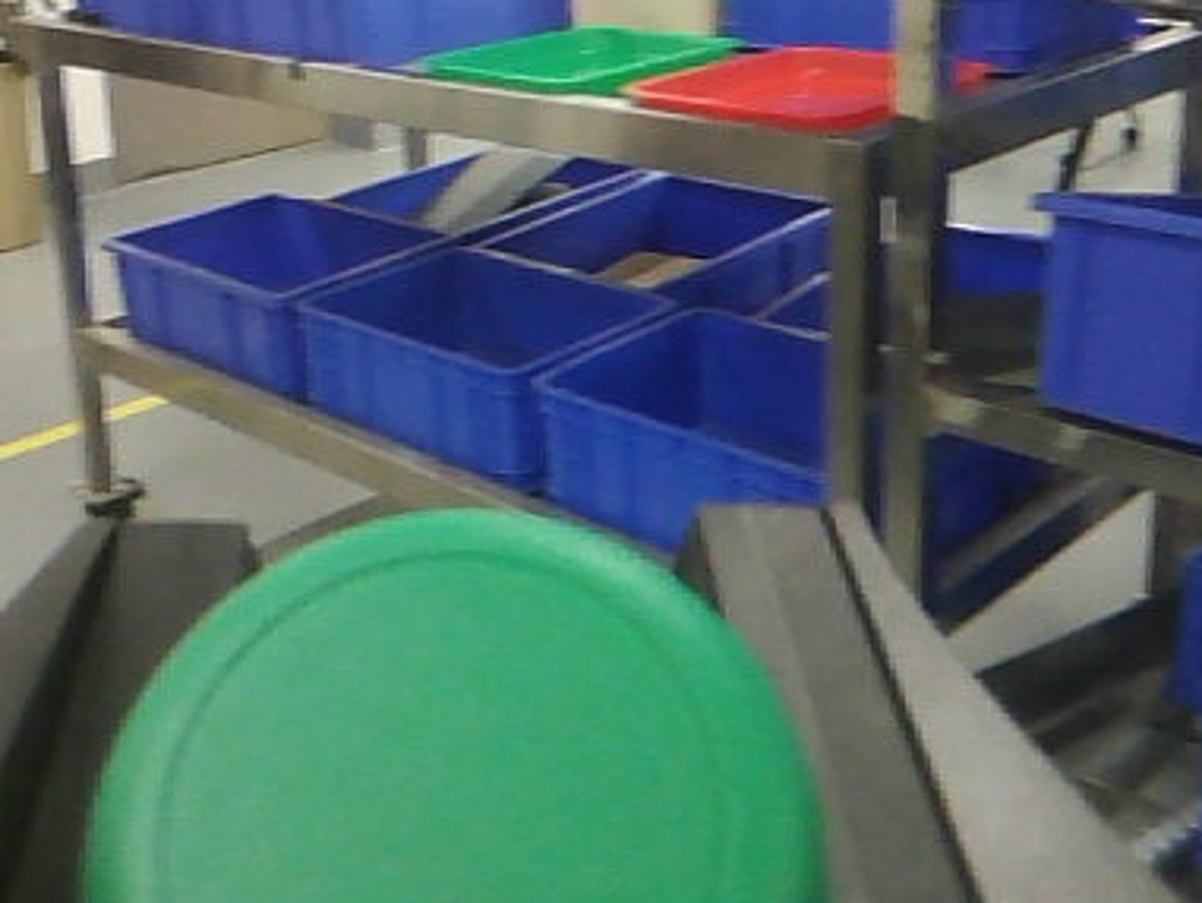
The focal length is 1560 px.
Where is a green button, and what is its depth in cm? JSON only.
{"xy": [459, 828], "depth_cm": 7.0}
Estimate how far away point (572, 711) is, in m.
0.07
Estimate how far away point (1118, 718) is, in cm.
171.2
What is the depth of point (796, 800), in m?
0.07
